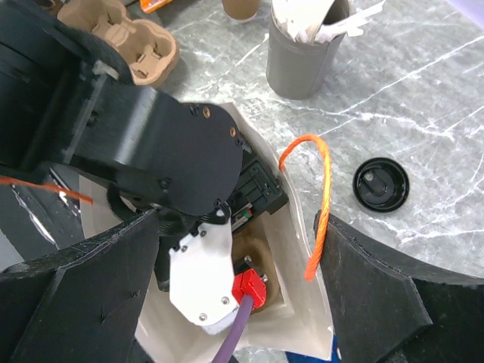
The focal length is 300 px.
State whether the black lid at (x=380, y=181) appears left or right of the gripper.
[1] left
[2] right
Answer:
2
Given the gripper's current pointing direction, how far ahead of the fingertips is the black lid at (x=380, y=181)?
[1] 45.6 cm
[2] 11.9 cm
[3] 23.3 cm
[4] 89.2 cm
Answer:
3
